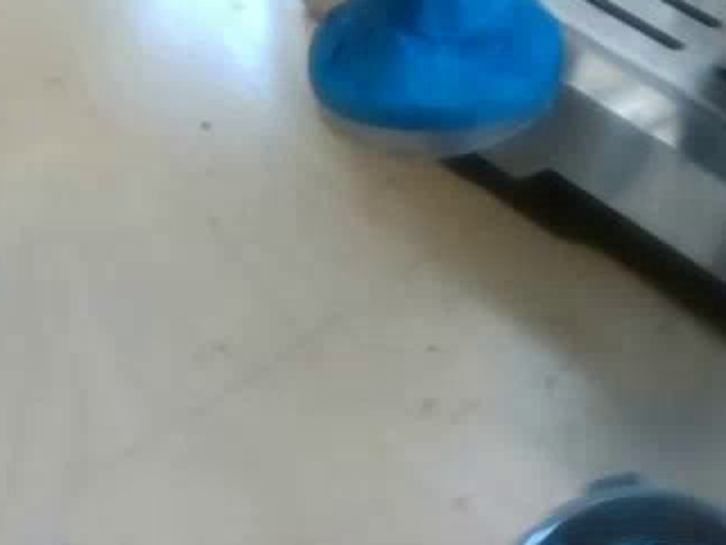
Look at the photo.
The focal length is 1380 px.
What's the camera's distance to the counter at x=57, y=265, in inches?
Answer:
About 16in
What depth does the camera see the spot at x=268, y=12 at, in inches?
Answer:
About 19in
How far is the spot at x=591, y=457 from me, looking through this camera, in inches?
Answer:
About 13in
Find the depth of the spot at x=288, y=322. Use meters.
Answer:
About 0.38m
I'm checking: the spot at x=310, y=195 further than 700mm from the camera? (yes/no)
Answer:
No
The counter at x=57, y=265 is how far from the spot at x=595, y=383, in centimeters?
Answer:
About 16cm
